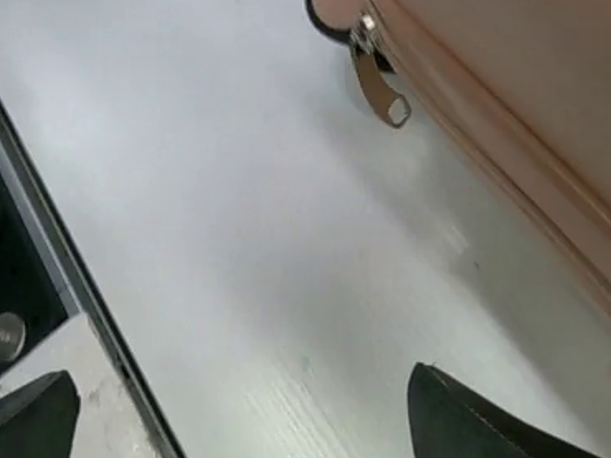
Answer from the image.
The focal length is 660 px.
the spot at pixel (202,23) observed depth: 39.9cm
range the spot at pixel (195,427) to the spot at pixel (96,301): 10.2cm
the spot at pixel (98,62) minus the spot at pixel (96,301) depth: 6.3cm
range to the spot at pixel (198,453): 29.6cm
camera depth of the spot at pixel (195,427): 30.2cm
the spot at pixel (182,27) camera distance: 40.4cm
